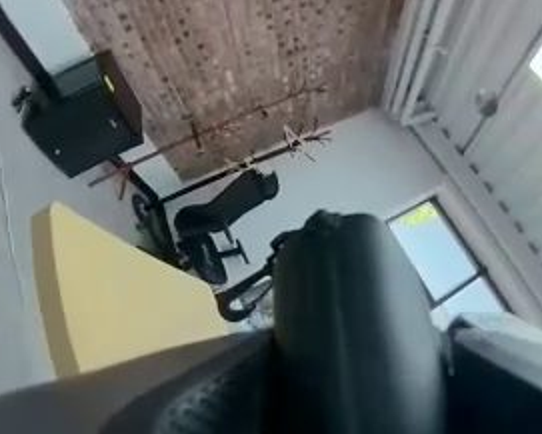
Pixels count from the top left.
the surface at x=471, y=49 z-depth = 180.8 cm
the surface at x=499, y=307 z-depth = 224.2 cm
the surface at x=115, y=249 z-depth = 44.5 cm
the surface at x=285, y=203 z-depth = 274.5 cm
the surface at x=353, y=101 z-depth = 277.0 cm
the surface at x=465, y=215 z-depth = 238.3 cm
